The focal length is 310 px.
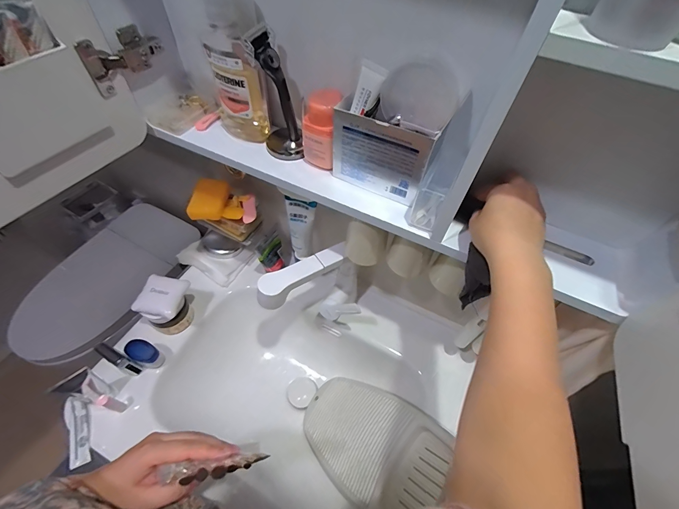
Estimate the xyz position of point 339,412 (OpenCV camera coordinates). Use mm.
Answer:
(0, 318, 633)

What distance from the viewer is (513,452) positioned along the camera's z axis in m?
0.209

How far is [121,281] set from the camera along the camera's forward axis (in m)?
1.293

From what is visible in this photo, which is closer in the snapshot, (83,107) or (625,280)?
(625,280)

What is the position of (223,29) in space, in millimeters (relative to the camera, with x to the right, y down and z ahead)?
(-135, -263, 369)

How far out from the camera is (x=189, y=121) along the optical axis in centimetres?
46.5

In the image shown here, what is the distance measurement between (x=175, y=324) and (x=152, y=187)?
101.9cm

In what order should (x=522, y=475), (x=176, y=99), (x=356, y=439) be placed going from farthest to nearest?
(x=356, y=439) > (x=176, y=99) > (x=522, y=475)

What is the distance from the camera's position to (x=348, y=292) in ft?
2.099

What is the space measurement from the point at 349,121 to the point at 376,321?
43.7 cm

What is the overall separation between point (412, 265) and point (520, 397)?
26.2 cm

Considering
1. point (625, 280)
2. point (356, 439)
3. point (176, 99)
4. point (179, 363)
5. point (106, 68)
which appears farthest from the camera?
point (179, 363)

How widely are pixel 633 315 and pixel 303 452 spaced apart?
2.000ft

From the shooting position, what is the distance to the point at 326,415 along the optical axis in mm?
643

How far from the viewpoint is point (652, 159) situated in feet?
1.055

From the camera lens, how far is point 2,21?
30.0cm

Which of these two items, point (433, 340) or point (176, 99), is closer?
point (176, 99)

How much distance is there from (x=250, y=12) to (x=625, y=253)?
1.704ft

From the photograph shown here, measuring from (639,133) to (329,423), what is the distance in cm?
64.0

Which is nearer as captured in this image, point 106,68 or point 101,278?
point 106,68

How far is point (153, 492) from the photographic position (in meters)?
0.322

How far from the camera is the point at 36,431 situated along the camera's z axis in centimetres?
125.7

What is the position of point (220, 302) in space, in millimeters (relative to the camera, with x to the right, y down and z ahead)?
(-267, 107, 705)
